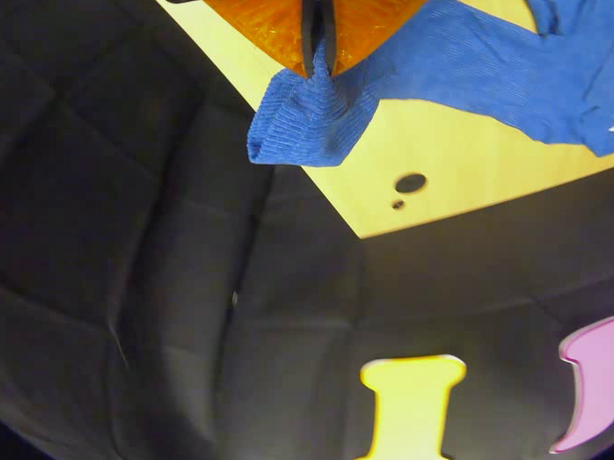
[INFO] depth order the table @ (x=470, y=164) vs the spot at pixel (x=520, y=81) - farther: The table @ (x=470, y=164).
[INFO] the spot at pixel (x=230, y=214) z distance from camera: 73.6 centimetres.
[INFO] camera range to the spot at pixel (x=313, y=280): 62.2 centimetres.
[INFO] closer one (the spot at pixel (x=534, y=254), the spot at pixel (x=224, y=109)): The spot at pixel (x=534, y=254).
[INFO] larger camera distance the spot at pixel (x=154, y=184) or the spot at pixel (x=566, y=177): The spot at pixel (x=154, y=184).
